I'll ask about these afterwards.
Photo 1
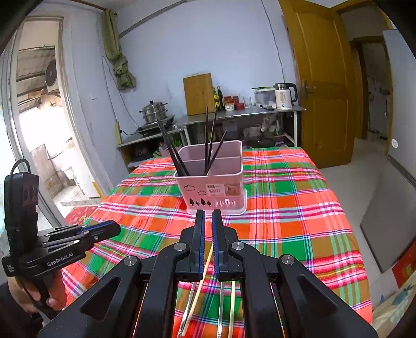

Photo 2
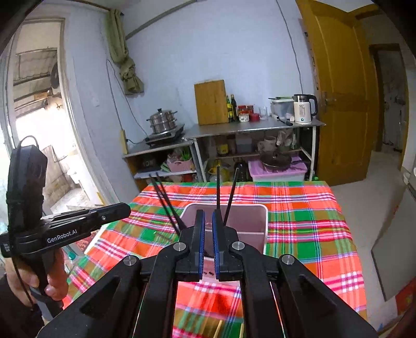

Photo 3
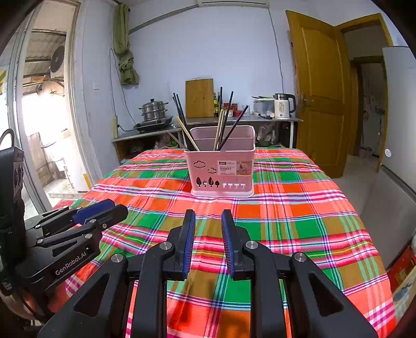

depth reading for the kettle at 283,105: 1198mm.
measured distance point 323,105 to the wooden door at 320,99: 81mm.
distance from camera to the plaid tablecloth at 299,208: 278mm.
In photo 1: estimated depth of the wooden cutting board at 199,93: 1556mm.
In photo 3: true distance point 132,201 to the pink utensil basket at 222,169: 233mm.
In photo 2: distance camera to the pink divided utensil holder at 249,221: 274mm.
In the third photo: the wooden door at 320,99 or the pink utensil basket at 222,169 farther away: The wooden door.
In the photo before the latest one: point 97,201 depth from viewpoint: 1810mm.
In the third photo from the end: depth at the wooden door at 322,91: 1096mm.
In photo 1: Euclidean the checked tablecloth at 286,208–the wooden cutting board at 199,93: 1568mm.
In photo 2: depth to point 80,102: 890mm.
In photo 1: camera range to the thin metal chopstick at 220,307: 182mm.
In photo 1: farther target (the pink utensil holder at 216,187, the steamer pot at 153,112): The steamer pot.
